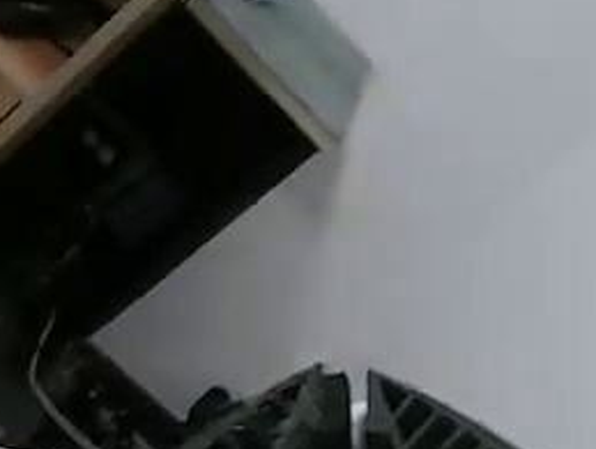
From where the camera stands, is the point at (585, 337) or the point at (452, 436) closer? point at (452, 436)
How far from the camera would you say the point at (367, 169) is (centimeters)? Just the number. 120.1
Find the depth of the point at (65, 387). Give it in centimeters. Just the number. 133.2
